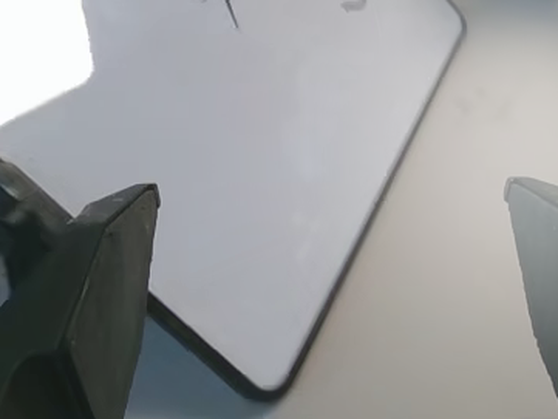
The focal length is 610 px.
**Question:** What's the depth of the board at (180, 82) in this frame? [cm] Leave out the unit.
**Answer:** 10.6

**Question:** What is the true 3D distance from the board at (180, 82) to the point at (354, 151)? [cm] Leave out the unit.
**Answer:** 4.3

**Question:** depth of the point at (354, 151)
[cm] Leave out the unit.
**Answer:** 13.1

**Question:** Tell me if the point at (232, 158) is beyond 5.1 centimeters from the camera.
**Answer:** Yes

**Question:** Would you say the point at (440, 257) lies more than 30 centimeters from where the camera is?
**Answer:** No

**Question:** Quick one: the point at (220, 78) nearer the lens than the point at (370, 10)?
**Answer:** Yes

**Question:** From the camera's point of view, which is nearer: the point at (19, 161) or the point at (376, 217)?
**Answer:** point at (19, 161)

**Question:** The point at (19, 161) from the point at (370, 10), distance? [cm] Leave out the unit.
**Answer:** 9.9

